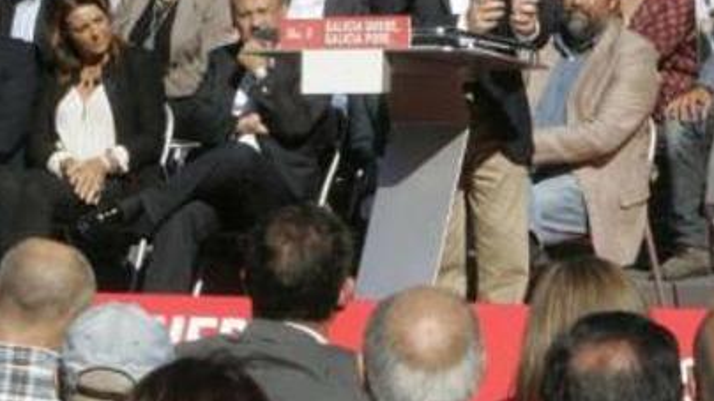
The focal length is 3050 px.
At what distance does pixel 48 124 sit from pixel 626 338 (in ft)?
23.2

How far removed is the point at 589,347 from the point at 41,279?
2.34 m

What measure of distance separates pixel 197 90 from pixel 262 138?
0.62 m

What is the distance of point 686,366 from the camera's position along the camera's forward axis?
9228mm

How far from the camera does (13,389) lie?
25.7 feet

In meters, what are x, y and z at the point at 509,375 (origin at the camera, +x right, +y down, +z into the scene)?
(0.49, 0.56, 9.79)

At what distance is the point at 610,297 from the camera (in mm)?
7331

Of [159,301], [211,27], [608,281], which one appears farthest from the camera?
[211,27]

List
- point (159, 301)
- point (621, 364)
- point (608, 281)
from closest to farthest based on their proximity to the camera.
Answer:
point (621, 364) < point (608, 281) < point (159, 301)

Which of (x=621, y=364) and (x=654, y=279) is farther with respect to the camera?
(x=654, y=279)

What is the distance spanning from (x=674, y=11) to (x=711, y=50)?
0.26 m

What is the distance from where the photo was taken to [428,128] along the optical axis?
1104 centimetres

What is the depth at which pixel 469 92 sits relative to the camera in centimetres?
1130

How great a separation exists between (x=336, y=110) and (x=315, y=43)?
2.57 meters

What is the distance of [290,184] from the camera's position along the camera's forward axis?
12315mm

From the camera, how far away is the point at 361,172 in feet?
40.9

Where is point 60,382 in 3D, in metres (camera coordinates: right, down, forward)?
(-0.71, 0.44, 7.42)

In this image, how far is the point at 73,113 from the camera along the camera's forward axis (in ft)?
41.7

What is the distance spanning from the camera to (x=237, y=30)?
12866 mm

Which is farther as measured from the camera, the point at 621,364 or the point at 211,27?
the point at 211,27

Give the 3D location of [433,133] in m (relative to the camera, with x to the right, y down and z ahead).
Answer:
(0.28, -0.24, 11.03)

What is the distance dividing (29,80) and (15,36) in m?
0.71

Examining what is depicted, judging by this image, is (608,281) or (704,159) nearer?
(608,281)
